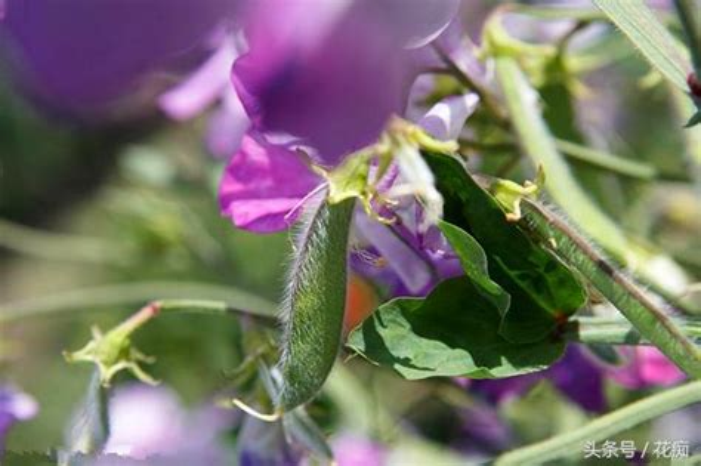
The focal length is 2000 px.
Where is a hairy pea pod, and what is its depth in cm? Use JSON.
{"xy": [314, 302], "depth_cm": 38.5}
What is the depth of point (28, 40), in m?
0.292
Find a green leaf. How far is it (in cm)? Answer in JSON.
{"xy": [447, 338], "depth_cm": 41.2}
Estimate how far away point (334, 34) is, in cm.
29.4
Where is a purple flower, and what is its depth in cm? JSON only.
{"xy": [561, 376], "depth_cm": 49.1}
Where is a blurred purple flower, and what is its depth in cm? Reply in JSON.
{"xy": [645, 369], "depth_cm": 50.2}
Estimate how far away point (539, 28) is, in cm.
62.4
